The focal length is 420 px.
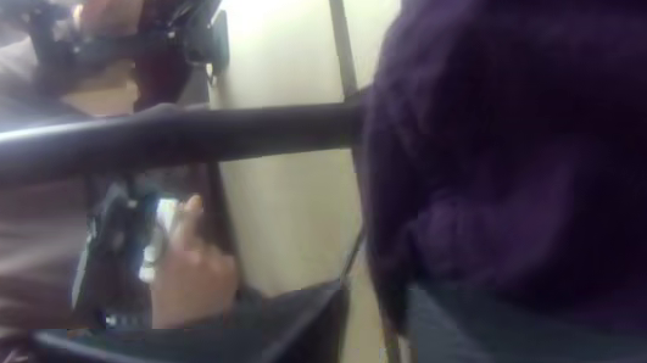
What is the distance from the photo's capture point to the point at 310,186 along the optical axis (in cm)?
35.8

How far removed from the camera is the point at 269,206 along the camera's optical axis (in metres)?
0.46

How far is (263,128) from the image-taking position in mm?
213

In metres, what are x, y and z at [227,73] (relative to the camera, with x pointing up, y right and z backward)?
(0.141, -0.129, -0.532)

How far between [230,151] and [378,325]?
0.555 ft

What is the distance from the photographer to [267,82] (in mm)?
409

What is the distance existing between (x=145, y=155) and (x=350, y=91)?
0.14m

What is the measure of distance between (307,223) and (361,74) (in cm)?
15.8

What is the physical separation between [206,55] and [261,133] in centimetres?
42.3

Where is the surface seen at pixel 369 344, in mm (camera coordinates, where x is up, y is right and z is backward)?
(-127, 34, -307)

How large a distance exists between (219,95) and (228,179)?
12.0cm

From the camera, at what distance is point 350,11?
26.6 centimetres

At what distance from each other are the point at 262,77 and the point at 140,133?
0.825 feet

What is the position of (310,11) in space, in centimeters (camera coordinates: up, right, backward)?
(13.5, -1.3, -31.5)

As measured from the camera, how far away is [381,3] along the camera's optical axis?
0.23 meters

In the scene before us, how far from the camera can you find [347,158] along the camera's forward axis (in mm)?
296

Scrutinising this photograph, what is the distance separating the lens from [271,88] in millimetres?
403

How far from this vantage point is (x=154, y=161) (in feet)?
0.63
